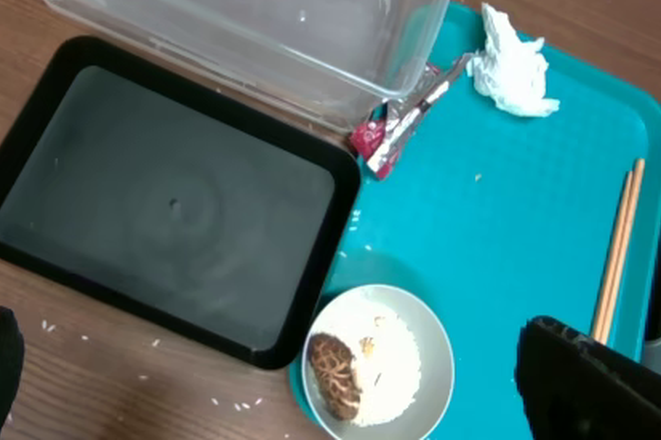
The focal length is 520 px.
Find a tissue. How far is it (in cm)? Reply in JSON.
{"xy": [506, 69], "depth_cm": 48.7}
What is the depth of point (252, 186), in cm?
44.8
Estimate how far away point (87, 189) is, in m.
0.422
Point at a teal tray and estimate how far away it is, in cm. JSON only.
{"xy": [492, 242], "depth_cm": 47.9}
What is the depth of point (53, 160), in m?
0.423
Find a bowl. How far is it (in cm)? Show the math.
Position in the image: (436, 399)
Edges: (303, 362), (453, 362)
Size in the image = 453 − 303 = 150 px
Physical size ≈ 12.2 cm
Distance = focal length × physical size / size in the image = 520 × 12.2 / 150 = 42.3 cm
